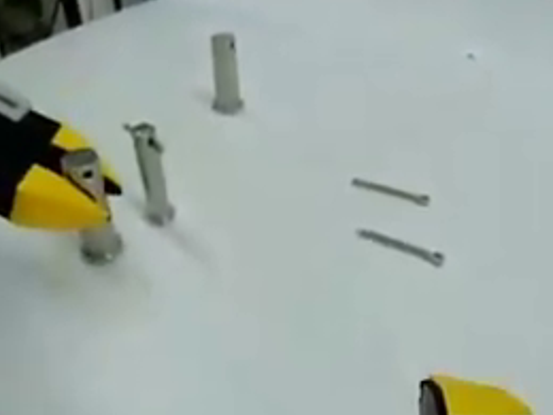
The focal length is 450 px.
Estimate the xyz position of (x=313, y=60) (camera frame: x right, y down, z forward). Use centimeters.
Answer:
(4.2, -15.0, 45.0)

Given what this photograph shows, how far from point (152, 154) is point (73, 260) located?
0.079 meters

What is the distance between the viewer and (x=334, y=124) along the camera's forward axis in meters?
0.355

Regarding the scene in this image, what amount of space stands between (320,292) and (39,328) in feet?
0.483

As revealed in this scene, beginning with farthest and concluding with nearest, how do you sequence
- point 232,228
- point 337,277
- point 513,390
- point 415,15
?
point 415,15
point 232,228
point 337,277
point 513,390

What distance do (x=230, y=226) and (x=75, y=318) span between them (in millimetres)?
104

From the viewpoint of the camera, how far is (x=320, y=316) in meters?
0.220

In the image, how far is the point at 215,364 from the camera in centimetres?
19.7

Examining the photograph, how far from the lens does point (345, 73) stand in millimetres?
428

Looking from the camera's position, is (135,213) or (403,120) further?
(403,120)

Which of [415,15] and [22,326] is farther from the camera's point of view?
[415,15]

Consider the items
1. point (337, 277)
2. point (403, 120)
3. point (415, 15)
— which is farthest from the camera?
point (415, 15)

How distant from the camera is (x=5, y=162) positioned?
18.6cm

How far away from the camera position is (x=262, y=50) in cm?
47.3

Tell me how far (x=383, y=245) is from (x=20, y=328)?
0.675 feet

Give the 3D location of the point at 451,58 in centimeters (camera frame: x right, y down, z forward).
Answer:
(20.7, -16.4, 47.1)

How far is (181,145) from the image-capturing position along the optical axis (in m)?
0.330

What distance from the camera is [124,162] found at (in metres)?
0.315

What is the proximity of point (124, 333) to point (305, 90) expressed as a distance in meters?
0.273

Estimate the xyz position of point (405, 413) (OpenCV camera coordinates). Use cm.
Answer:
(6.0, 9.0, 18.0)

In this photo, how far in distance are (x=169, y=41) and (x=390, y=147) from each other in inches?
12.20

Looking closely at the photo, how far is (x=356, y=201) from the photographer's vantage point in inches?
11.23

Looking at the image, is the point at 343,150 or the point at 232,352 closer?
the point at 232,352
